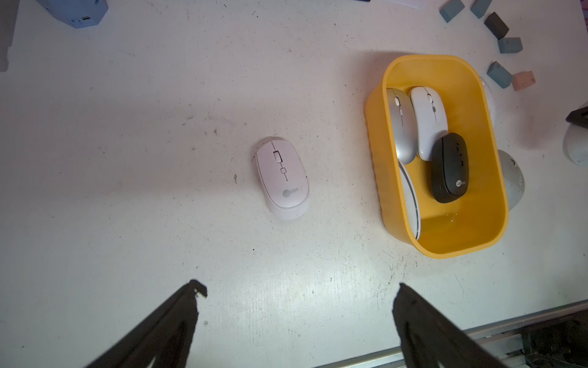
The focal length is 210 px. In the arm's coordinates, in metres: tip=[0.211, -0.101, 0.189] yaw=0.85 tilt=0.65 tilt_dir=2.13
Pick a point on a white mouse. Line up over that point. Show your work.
White mouse: pixel (282, 178)
Spot straight below the gripper: (265, 243)
Gap right in the image: about 0.018 m
Gap up in the image: about 0.077 m
Image right, in the arm's axes = (cos(yaw), sin(yaw)) = (cos(0.85), sin(0.85)) = (0.660, 0.751)
Image up, in the arm's axes = (-sin(yaw), cos(yaw)) = (-0.751, 0.660)
Move = gap right * image right + gap up * image up = 0.018 * (0.660, 0.751) + 0.077 * (-0.751, 0.660) = (-0.046, 0.064) m
New position = tip + move = (0.211, -0.101) + (-0.046, 0.064) = (0.165, -0.037) m
Length of the move = sqrt((-0.046)^2 + 0.064^2) = 0.079 m
Lined up before the move (within 0.02 m)? 0.079 >= 0.02, so no
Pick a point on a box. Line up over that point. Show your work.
Box: pixel (446, 252)
Spot straight below the gripper: (265, 243)
Gap right in the image: about 0.218 m
Gap up in the image: about -0.008 m
Image right, in the arm's axes = (cos(yaw), sin(yaw)) = (cos(0.85), sin(0.85)) = (0.660, 0.751)
Image up, in the arm's axes = (-sin(yaw), cos(yaw)) = (-0.751, 0.660)
Move = gap right * image right + gap up * image up = 0.218 * (0.660, 0.751) + (-0.008) * (-0.751, 0.660) = (0.150, 0.158) m
New position = tip + move = (0.211, -0.101) + (0.150, 0.158) = (0.361, 0.057) m
Length of the move = sqrt(0.150^2 + 0.158^2) = 0.218 m
Lined up before the move (within 0.02 m)? 0.218 >= 0.02, so no
